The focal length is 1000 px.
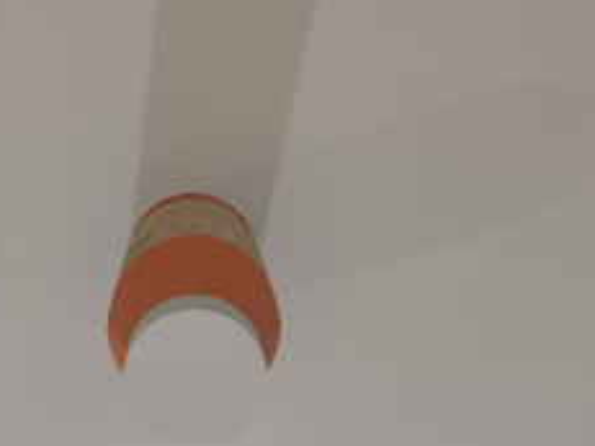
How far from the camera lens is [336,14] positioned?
32.2 centimetres

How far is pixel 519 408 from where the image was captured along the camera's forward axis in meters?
0.351

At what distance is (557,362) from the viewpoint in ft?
1.147

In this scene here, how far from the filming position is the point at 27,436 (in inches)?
13.16
